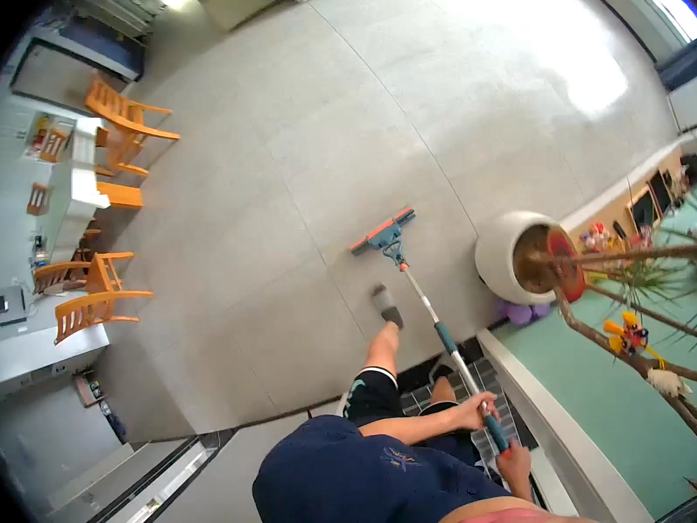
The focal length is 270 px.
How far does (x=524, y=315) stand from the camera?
1060 mm

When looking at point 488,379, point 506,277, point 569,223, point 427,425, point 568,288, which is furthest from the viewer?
point 488,379

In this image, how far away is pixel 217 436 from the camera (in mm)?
1762

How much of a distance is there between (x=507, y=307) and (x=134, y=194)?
9.183 feet

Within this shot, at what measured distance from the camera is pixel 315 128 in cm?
141.0

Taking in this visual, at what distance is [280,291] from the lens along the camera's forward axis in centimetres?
159.2

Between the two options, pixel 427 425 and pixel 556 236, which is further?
pixel 556 236

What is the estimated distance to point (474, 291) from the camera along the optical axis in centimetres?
126.7

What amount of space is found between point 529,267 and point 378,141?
98.6 centimetres

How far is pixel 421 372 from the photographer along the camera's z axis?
4.534ft

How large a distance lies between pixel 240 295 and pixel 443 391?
4.372 ft

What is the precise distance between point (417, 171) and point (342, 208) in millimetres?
450

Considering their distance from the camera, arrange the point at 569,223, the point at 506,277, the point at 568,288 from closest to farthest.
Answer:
the point at 568,288 → the point at 506,277 → the point at 569,223

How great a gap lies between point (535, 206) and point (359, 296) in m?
1.096

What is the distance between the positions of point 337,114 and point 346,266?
2.858ft

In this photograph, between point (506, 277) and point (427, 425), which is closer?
point (427, 425)

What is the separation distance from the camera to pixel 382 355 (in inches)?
34.66

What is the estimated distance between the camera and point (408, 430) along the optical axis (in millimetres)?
464

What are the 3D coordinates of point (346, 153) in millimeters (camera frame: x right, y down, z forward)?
(-17, -591, 1393)

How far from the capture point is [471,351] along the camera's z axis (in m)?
2.129

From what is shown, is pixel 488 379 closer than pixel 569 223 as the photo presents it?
No

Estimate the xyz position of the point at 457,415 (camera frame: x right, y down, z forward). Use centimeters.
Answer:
(24.4, 34.8, 50.1)

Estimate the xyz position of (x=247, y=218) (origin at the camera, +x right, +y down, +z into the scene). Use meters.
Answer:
(-0.627, -0.264, 1.569)
